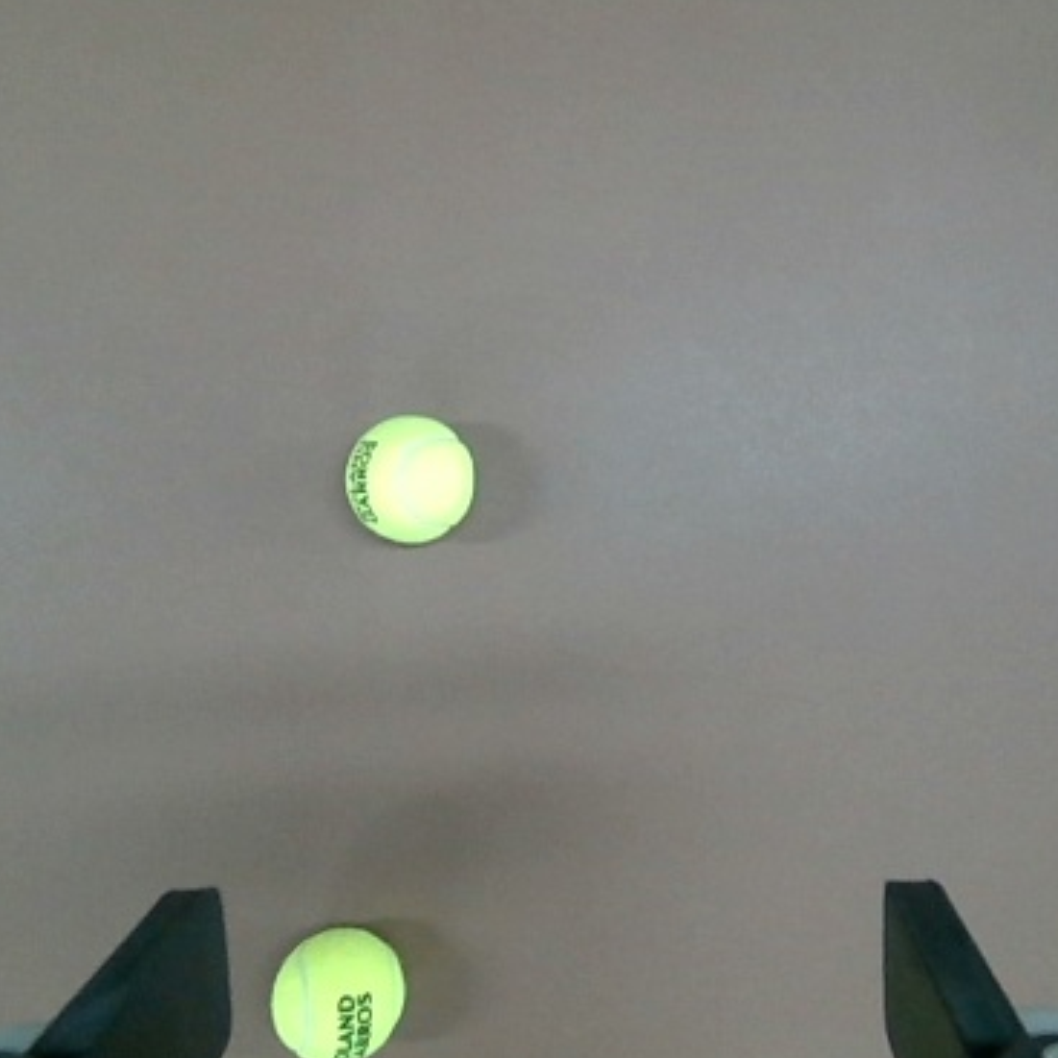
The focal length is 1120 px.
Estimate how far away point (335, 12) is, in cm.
62.9
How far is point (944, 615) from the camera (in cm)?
62.5
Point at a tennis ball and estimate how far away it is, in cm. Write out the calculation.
Location: (338, 998)
Endpoints: (294, 951), (385, 1043)
Size in the image = sqrt((385 - 294)**2 + (1043 - 951)**2) = 129 px
Real size ~ 6.6 cm
Depth = focal length * real size / size in the image = 1120 * 6.6 / 129 = 57.3 cm
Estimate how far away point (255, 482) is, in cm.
62.3
